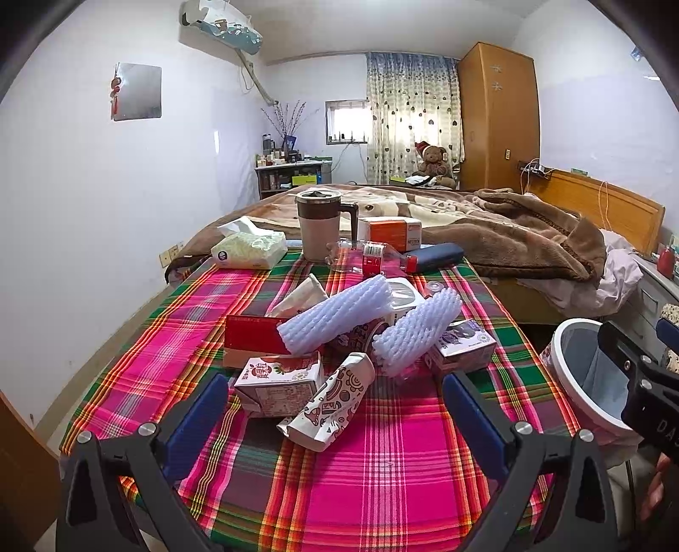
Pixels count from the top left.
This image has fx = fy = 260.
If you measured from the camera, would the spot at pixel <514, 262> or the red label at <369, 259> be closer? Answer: the red label at <369, 259>
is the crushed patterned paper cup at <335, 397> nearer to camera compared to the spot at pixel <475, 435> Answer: No.
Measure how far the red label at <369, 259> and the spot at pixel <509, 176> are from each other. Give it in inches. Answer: Estimated: 82.0 inches.
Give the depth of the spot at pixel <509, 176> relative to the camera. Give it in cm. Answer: 165.4 centimetres from the camera.
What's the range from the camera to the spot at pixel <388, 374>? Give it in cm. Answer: 21.6 centimetres or so.
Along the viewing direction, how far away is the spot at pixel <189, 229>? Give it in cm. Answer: Maybe 154.6 centimetres.
